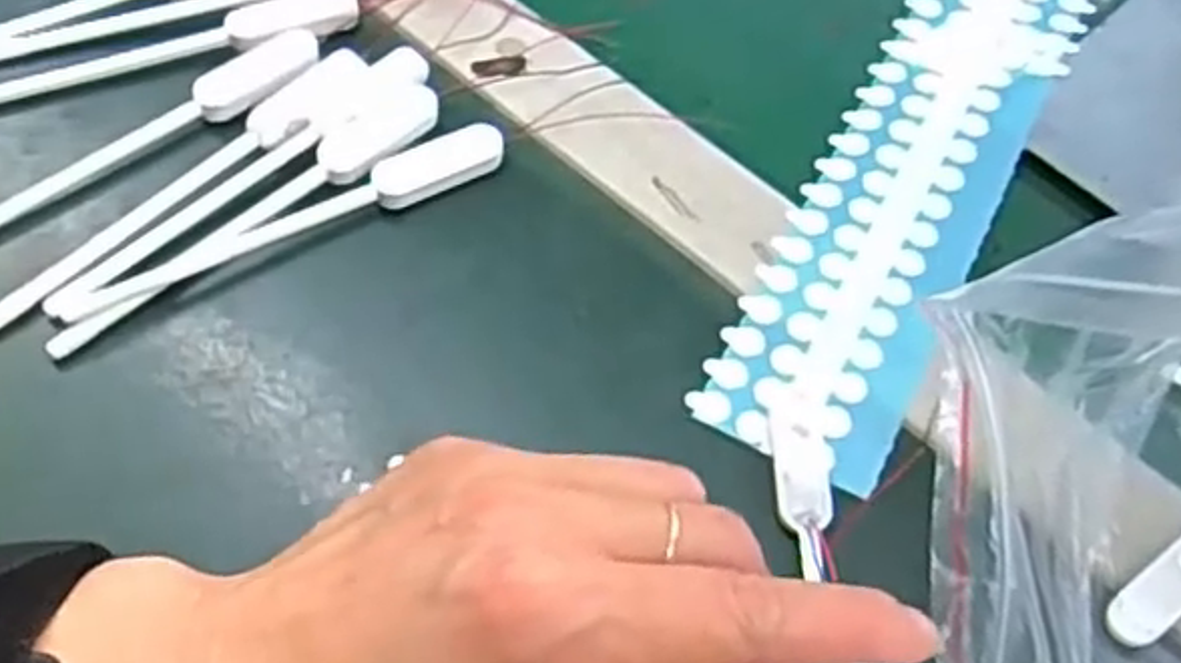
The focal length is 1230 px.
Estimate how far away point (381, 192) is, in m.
0.38
